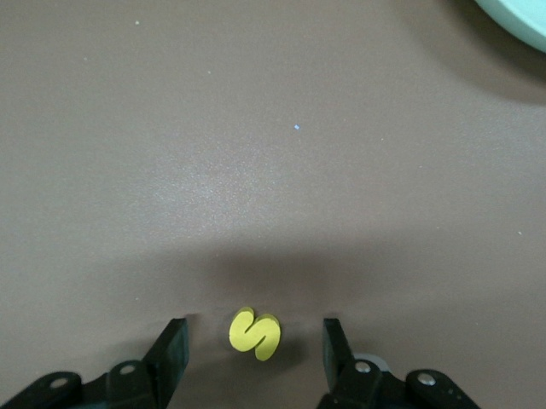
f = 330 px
Query: From the surface at x=258, y=53, how far is the surface at x=526, y=346 (m)? Digits only.
Result: 0.211
Query: Of the two, the surface at x=409, y=210 and the surface at x=330, y=381, which is closest to the camera?
Result: surface at x=330, y=381
Query: The surface at x=273, y=248 is how far from the camera (m)? Digits only.
Result: 0.168
Query: need distance the surface at x=330, y=381 to the surface at x=240, y=361
Report lengths in m. Digits only.
Result: 0.051
Query: How far back from the lens is the surface at x=526, y=346 (m)? Digits only.
Result: 0.174
Query: what depth is the surface at x=258, y=53 at
Report lengths in m. Digits only.
Result: 0.172
